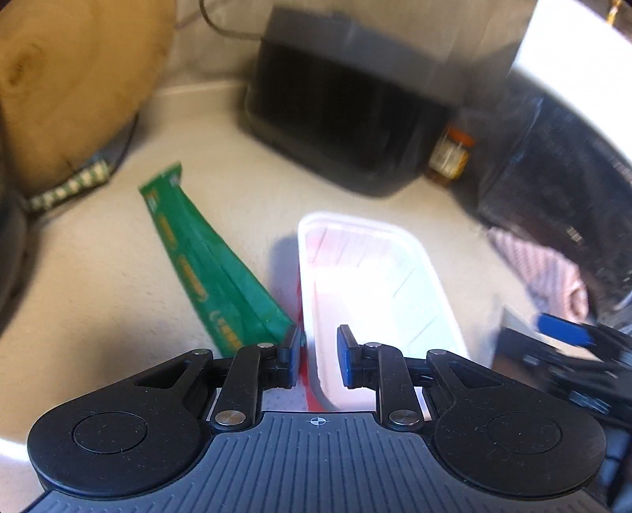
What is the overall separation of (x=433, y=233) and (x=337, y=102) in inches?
8.62

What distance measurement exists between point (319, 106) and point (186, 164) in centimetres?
18.9

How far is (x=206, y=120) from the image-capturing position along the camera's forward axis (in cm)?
46.2

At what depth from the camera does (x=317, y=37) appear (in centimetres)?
28.8

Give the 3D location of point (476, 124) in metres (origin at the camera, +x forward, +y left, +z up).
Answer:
(0.494, -0.327, 0.285)

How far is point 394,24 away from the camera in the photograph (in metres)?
0.458

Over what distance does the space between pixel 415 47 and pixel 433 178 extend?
296 mm

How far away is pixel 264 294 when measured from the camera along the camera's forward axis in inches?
7.74

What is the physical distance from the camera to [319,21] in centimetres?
27.5

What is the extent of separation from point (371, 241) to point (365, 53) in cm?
22.7

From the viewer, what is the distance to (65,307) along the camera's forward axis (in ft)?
0.549

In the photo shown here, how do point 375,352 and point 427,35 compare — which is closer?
point 375,352

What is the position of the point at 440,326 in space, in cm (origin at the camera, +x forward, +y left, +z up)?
(19.2, -8.6, -4.5)

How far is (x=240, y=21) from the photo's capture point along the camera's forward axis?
39.2 cm

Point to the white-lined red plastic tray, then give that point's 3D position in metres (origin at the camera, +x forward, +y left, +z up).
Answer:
(379, 284), at (0.258, -0.056, -0.019)

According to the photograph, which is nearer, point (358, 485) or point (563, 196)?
point (358, 485)

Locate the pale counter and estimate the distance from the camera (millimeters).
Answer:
(99, 276), 198 millimeters

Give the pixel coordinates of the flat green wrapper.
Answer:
(213, 276)

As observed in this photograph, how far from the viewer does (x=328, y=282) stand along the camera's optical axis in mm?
248
